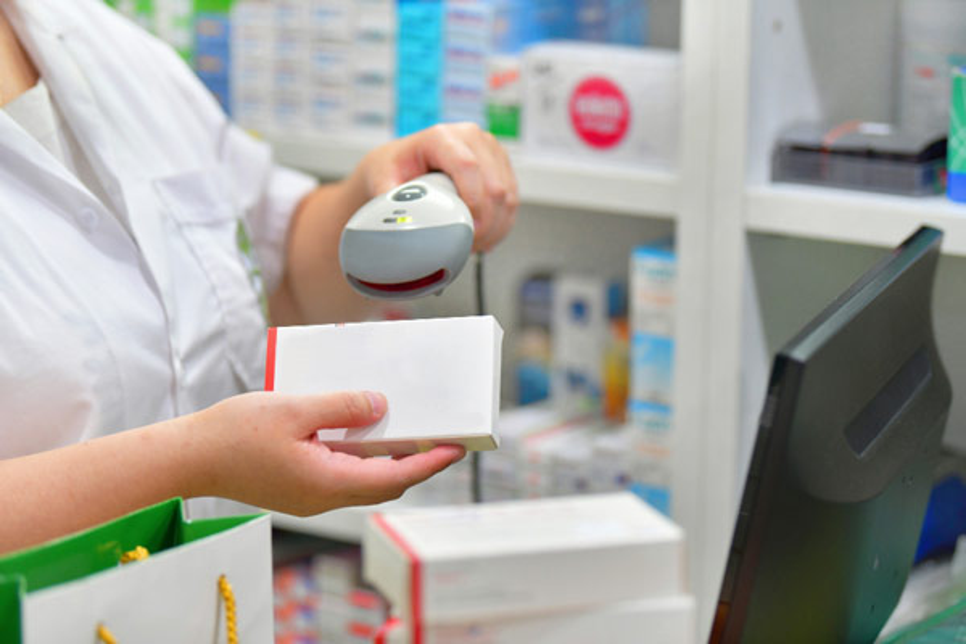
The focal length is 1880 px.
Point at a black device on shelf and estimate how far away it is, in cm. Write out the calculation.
Pixel: (862, 158)
Opposite edges: (775, 152), (945, 163)
Size in the image = sqrt((945 - 775)^2 + (163 - 152)^2) = 170 px
Real size: about 20.0 cm
Distance from the camera = focal length * real size / size in the image = 1880 * 20.0 / 170 = 221.2 cm
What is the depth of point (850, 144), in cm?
220.4
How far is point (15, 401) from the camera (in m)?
1.710
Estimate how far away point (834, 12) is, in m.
2.341
